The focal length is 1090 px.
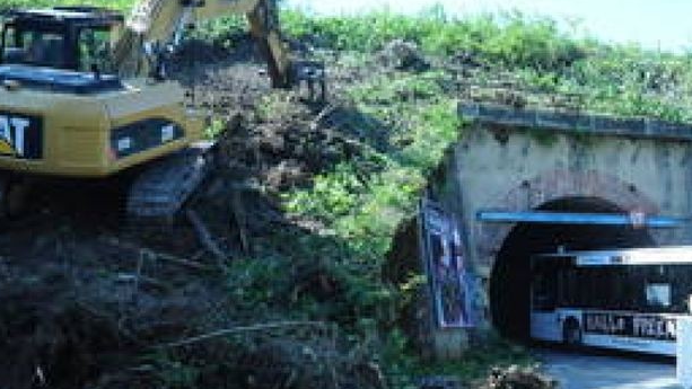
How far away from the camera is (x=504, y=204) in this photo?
2322 centimetres

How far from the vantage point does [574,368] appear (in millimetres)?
19542

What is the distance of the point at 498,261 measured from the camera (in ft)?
102

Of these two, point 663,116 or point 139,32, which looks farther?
point 663,116

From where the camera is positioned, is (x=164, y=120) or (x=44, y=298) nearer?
(x=44, y=298)

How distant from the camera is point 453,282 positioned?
18.4 meters

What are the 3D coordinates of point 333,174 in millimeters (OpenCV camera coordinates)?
(-192, -330, 17926)

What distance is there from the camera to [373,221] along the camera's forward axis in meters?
16.1

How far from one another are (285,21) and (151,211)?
16.0 meters

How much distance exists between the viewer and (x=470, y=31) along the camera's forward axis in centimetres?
3095

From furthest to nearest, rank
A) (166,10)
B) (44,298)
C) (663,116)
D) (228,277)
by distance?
(663,116) > (166,10) > (228,277) > (44,298)

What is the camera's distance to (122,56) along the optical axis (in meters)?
15.7

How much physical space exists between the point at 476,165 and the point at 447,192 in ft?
5.06

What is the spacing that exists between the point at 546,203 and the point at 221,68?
8.13 metres

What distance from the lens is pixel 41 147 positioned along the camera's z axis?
43.2 ft

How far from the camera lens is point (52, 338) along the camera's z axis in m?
10.3

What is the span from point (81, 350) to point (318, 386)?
2389 mm

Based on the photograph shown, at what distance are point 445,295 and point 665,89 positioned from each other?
47.3ft

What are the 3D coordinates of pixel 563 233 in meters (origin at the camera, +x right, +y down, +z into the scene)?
(5.80, 1.05, 28.62)

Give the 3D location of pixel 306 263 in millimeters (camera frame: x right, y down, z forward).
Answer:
(-497, 883, 14065)

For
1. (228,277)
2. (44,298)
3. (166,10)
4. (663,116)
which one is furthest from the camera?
(663,116)

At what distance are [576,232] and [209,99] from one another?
1159cm
